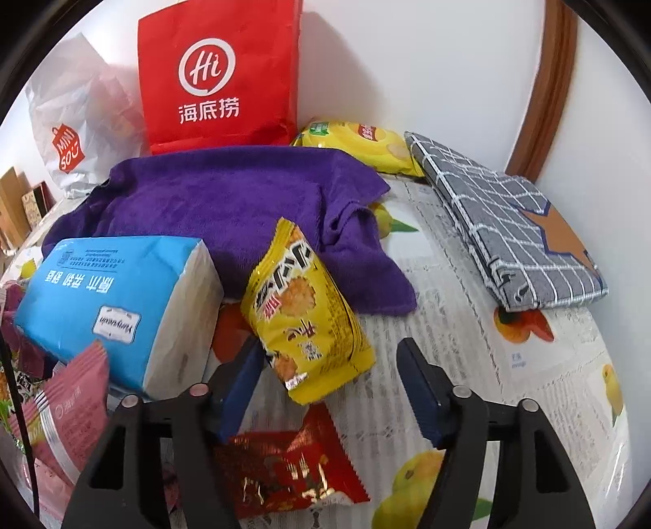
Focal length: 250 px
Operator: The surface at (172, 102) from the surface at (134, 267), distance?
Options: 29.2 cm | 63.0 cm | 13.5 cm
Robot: 29.2 cm
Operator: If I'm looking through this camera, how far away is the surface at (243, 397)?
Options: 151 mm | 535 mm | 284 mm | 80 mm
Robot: 80 mm
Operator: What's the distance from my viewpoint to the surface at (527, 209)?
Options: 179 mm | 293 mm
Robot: 293 mm
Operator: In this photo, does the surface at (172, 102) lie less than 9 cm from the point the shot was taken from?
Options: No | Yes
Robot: No
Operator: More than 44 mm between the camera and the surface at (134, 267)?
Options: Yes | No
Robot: Yes
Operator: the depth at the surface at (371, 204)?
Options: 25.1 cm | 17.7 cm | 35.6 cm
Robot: 25.1 cm
